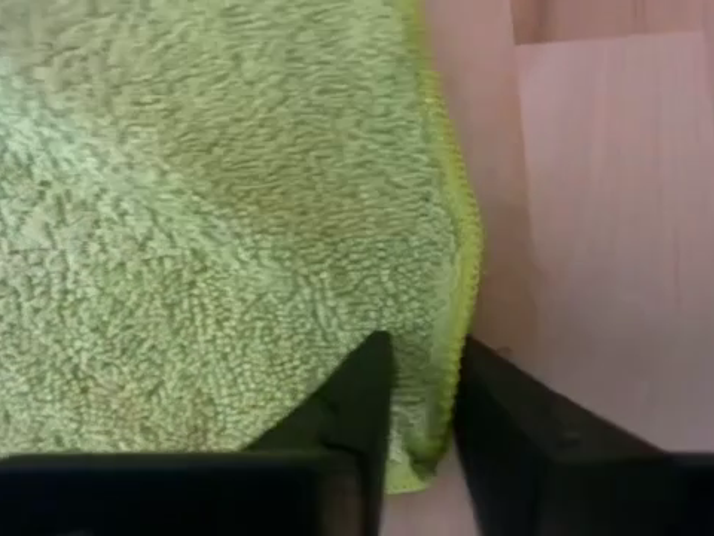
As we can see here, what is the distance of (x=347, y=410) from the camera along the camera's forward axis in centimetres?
6.9

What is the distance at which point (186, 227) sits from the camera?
0.112 m

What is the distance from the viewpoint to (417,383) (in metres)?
0.104

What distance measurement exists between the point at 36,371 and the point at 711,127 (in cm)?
16.2

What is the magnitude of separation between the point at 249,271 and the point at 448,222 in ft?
0.151

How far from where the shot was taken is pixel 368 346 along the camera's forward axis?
3.77 inches

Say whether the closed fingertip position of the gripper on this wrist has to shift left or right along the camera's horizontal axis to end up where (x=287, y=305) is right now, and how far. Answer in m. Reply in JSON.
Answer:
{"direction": "left", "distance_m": 0.031}

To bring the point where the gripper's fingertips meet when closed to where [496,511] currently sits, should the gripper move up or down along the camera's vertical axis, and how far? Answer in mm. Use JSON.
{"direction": "down", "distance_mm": 18}

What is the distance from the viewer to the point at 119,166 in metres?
0.113

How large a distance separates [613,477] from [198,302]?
91mm

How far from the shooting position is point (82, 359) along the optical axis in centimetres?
11.4

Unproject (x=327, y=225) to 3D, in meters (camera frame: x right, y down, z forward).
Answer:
(-0.006, -0.009, 0.109)

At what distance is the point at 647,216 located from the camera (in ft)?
0.332

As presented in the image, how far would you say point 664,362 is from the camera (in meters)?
0.100

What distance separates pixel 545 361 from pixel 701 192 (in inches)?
1.96

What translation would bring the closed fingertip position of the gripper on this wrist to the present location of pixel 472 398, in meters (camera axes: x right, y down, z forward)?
(0.004, 0.002, -0.027)

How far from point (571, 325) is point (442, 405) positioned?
3.3cm

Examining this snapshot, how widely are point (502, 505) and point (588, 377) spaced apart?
4.4 centimetres

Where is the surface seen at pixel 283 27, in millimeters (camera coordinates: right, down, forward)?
(-17, -55, 111)

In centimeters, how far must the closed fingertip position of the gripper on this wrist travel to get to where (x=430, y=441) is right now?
1.8

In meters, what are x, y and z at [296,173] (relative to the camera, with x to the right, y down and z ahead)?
(-0.013, -0.021, 0.110)

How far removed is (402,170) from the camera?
10.8 cm
